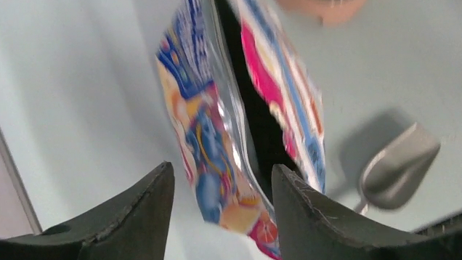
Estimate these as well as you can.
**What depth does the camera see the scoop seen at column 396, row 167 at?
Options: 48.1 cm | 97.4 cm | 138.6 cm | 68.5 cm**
48.1 cm

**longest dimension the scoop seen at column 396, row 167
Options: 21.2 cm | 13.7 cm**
13.7 cm

